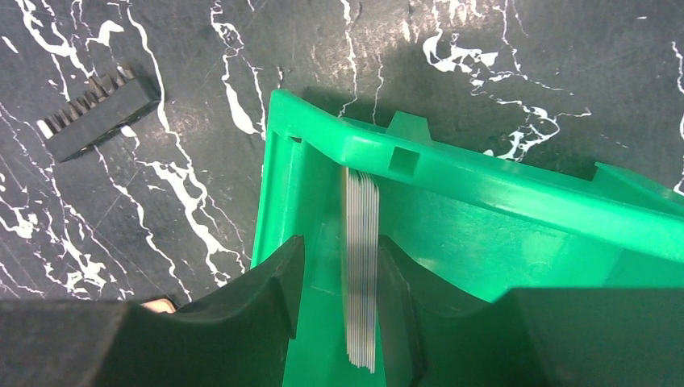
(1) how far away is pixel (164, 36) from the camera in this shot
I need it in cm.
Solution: 17.1 cm
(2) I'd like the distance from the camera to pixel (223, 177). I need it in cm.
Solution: 19.2 cm
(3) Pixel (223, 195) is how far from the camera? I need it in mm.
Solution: 196 mm
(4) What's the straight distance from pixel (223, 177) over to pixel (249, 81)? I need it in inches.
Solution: 2.1 in
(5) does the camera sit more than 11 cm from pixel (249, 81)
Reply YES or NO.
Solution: YES
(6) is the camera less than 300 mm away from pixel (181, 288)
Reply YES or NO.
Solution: YES
